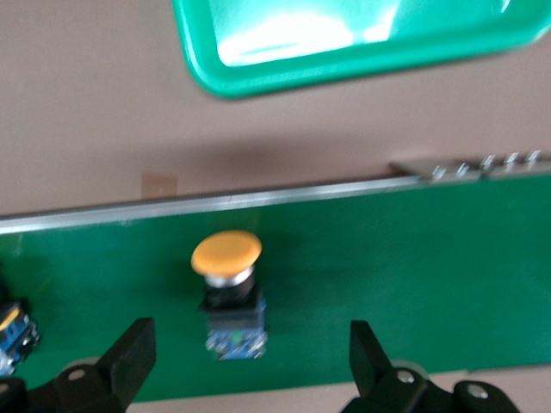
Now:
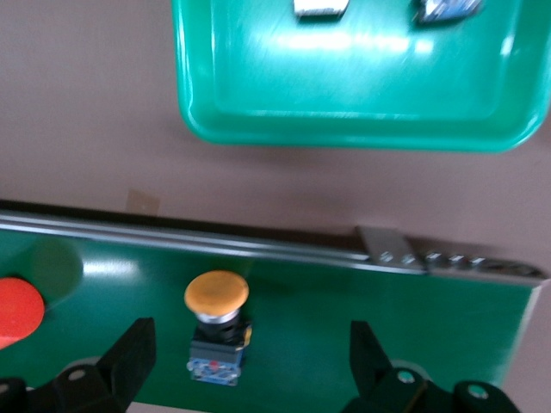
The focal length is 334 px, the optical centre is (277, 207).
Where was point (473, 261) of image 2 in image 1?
[528, 158]
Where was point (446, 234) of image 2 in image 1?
[482, 150]
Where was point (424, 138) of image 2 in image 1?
[445, 45]
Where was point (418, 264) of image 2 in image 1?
[475, 171]
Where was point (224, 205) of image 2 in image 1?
[246, 168]
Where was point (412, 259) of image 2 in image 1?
[467, 167]
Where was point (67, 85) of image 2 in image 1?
[55, 71]
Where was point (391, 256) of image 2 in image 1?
[444, 169]
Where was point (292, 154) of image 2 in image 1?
[309, 97]
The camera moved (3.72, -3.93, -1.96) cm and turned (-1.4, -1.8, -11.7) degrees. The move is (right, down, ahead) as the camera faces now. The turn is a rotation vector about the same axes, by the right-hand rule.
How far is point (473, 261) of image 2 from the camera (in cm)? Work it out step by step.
In image 1: (528, 158)
Lens distortion: small
With the camera's turn undone = (528, 158) rotated by (1.4, 1.8, 11.7) degrees = (551, 203)
Shift in x = 551 - 473 = 78 px
Pixels from centre = 551 - 277 = 274 px
Depth = (focal length * move right - pixels from centre * move ahead) / shift = (334 * 3.72 - 274 * (-1.96)) / 78 = (1242.48 - (-537.04)) / 78 = 1779.52 / 78 = 22.8 cm
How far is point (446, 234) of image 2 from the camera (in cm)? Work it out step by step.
In image 1: (482, 150)
Lens distortion: small
With the camera's turn undone = (482, 150) rotated by (1.4, 1.8, 11.7) degrees = (506, 185)
Shift in x = 506 - 446 = 60 px
Pixels from centre = 506 - 277 = 229 px
Depth = (focal length * move right - pixels from centre * move ahead) / shift = (334 * 3.72 - 229 * (-1.96)) / 60 = (1242.48 - (-448.84)) / 60 = 1691.32 / 60 = 28.2 cm
